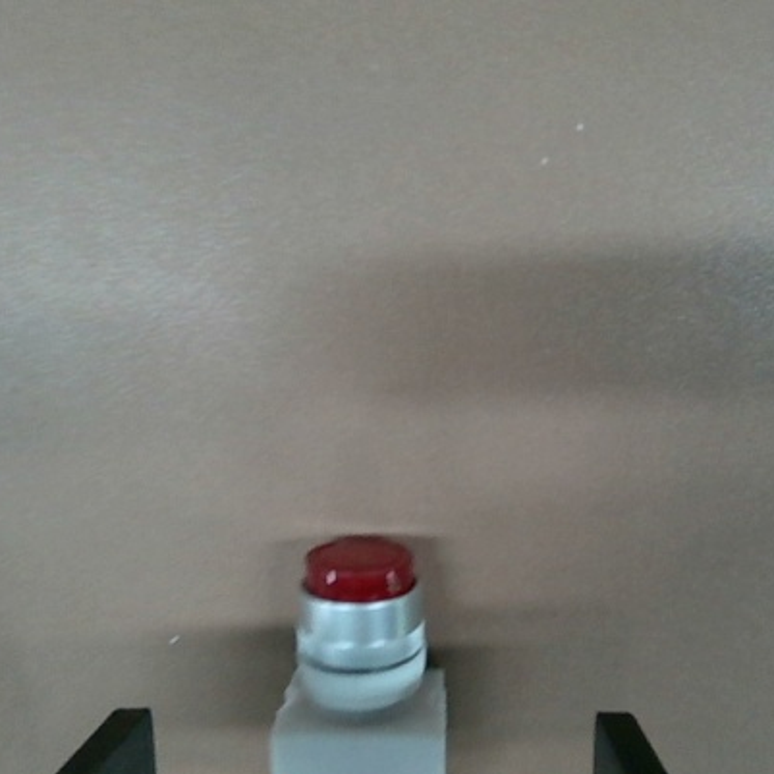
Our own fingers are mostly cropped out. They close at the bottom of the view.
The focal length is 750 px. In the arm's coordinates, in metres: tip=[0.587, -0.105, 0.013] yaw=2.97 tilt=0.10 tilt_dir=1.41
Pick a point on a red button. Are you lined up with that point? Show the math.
Red button: pixel (361, 724)
Where the gripper would land: (374, 754)
Error right in the image ≈ -0.002 m
Error up in the image ≈ 0.010 m
Image right, in the arm's axes = (cos(yaw), sin(yaw)) = (cos(2.97), sin(2.97)) = (-0.985, 0.171)
Image up, in the arm's axes = (-sin(yaw), cos(yaw)) = (-0.171, -0.985)
Move = error right × image right + error up × image up = -0.002 × (-0.985, 0.171) + 0.010 × (-0.171, -0.985) = (0.000, -0.010) m
Target = tip + move = (0.587, -0.105) + (0.000, -0.010) = (0.587, -0.115) m
Distance to move = √(0.000² + (-0.010)²) = 0.010 m
Lined up (within 0.02 m)? 0.010 < 0.02, so yes
